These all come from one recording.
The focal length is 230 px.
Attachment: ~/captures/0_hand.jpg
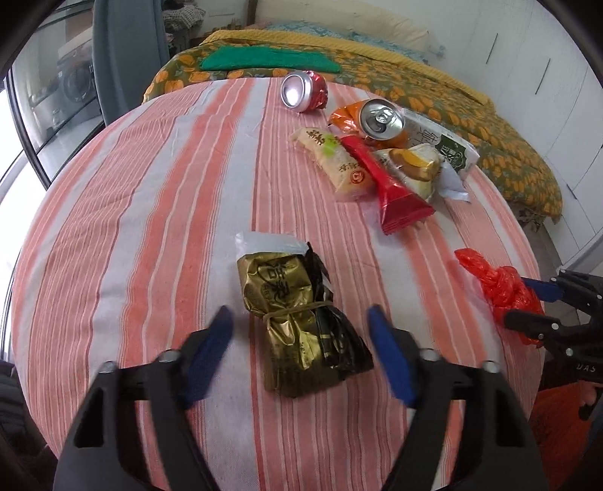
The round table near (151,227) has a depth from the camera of 14.4 centimetres.
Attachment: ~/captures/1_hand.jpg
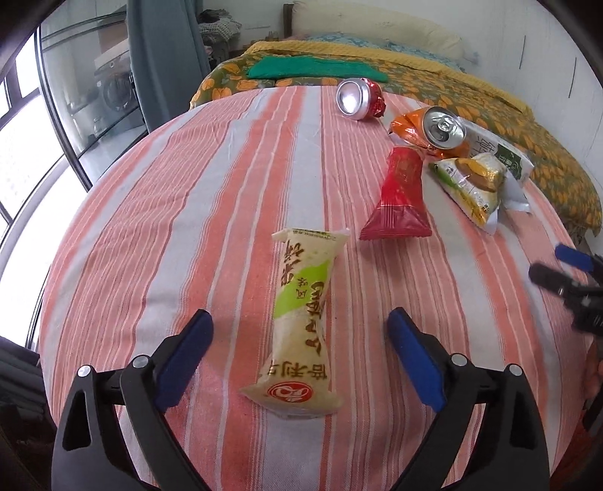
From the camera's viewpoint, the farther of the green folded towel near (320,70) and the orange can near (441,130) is the green folded towel.
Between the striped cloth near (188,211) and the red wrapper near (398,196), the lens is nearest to the red wrapper.
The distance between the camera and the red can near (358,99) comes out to 23.3 centimetres.
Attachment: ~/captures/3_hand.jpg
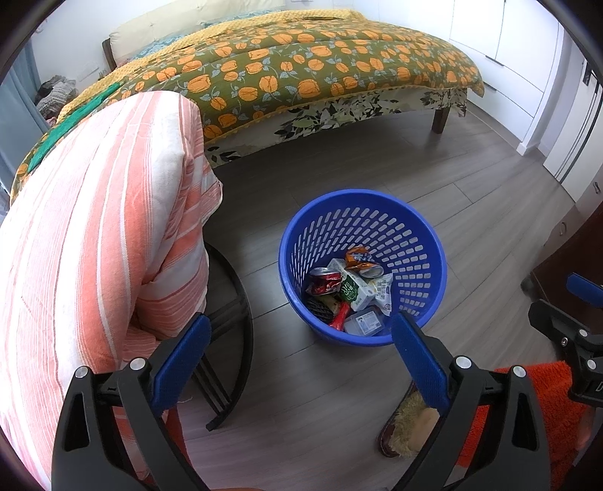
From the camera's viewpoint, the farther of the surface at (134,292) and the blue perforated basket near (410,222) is the blue perforated basket near (410,222).
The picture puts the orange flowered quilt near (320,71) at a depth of 40.0 centimetres.
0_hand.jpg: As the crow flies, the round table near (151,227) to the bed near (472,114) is 100.8 centimetres.
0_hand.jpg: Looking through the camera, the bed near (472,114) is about 57.0 centimetres away.
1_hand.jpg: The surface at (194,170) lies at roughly 19.5 centimetres from the camera.
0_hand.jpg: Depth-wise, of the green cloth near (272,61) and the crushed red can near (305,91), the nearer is the crushed red can.
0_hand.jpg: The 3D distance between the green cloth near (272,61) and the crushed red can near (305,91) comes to 32.6 centimetres.
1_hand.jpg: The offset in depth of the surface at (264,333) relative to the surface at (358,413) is 2.5 centimetres.
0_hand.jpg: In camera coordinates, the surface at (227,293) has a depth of 12.8 centimetres.
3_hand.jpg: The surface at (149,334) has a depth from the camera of 19.6 centimetres.
